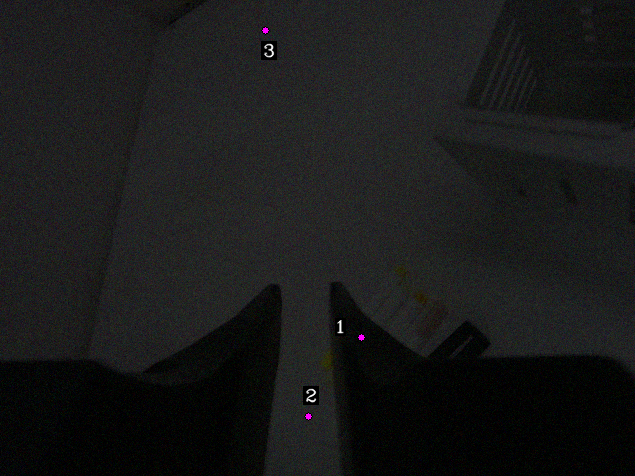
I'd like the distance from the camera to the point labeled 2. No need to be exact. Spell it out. fifteen inches
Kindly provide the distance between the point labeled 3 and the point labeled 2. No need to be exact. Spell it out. twenty inches
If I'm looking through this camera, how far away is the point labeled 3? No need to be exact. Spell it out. twenty-two inches
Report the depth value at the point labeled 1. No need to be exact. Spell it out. four inches
